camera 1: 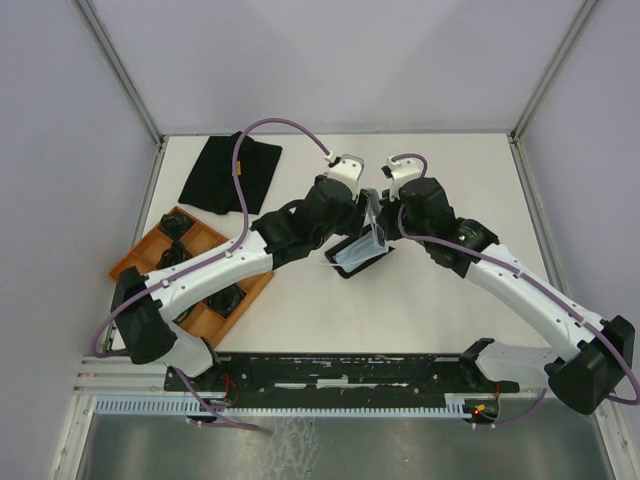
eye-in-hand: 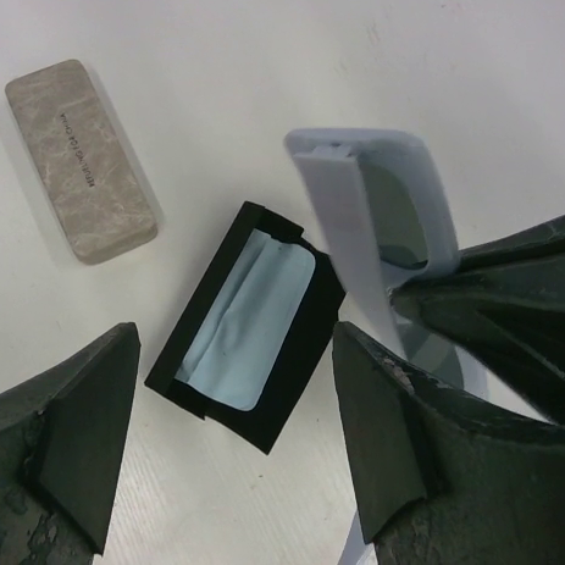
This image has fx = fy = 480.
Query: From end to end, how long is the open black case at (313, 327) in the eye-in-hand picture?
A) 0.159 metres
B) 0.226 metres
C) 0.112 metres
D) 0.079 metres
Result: A
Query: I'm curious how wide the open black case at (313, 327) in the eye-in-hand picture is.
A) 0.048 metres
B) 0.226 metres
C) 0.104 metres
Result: C
